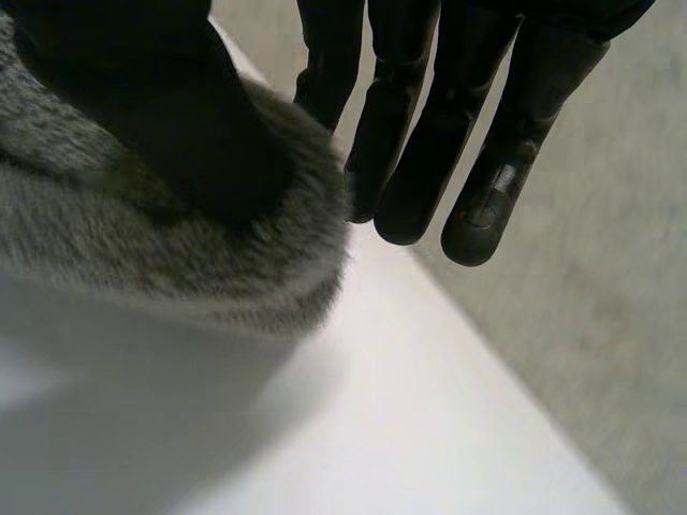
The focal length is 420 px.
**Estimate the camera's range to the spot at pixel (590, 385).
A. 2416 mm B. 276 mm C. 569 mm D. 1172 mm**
C

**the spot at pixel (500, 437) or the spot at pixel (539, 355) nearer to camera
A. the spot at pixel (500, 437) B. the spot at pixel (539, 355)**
A

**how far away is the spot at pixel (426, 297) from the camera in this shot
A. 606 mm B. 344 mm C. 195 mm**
A

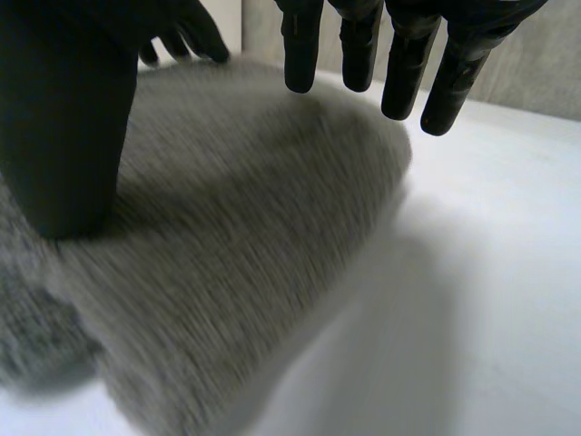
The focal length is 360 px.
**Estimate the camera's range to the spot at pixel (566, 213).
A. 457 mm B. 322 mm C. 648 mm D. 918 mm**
B

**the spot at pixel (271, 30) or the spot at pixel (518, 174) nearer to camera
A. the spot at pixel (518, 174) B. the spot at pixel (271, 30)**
A

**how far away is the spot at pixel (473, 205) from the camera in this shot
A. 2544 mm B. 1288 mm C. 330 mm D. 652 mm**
C

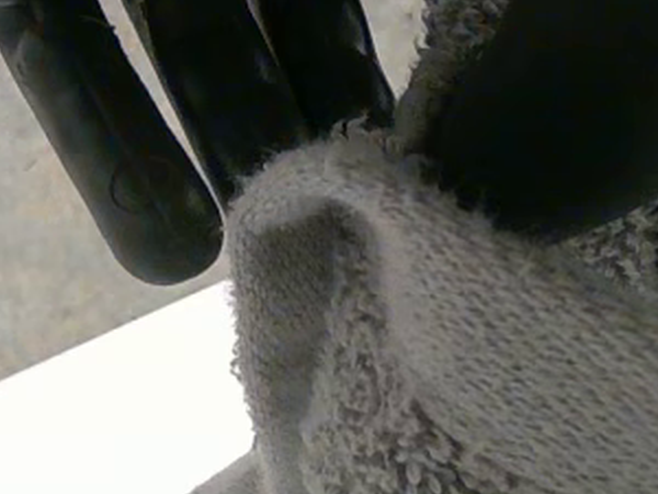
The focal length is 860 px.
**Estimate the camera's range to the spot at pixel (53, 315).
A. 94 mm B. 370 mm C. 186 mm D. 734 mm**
D

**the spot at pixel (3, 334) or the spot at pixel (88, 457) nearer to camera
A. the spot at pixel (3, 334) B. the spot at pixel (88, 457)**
B

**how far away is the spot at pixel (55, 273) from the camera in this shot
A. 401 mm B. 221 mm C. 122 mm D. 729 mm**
D

